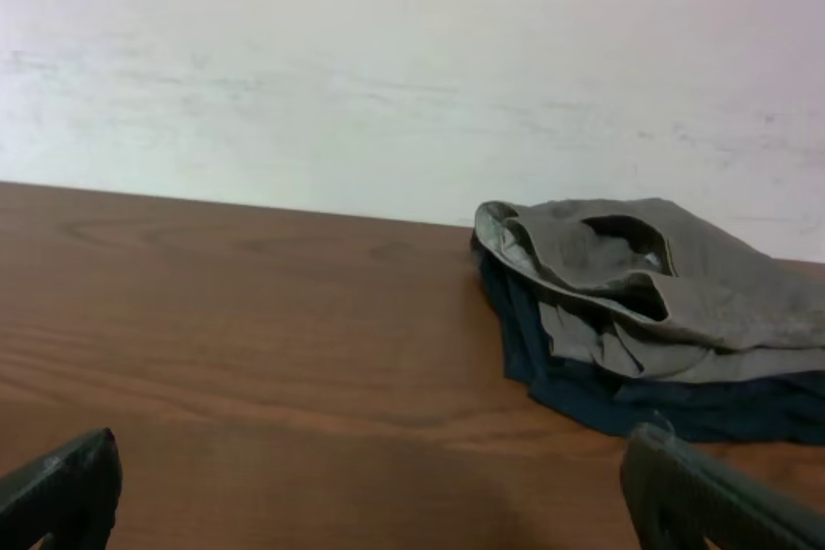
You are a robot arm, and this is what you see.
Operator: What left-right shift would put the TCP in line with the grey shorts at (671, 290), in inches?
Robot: 7.4 in to the right
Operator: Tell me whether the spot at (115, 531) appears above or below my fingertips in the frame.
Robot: below
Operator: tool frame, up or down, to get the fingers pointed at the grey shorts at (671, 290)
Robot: down
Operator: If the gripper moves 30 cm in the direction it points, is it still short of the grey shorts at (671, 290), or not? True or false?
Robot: false
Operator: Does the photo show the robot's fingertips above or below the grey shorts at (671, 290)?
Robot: below
